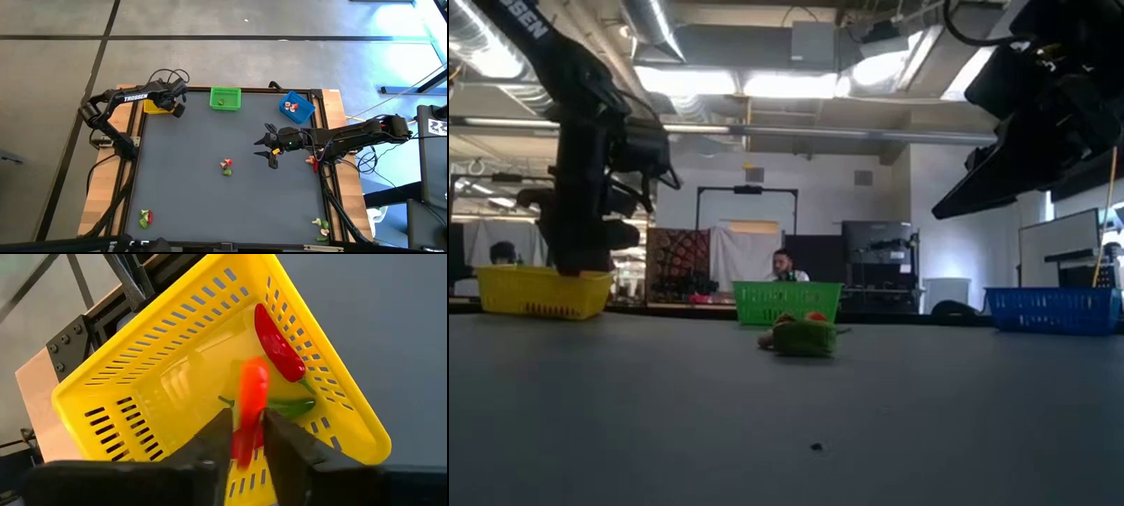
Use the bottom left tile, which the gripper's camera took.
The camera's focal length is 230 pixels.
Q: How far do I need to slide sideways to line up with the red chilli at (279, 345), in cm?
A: 2.3 centimetres right
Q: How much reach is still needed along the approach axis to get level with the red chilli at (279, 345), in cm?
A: Approx. 4.3 centimetres
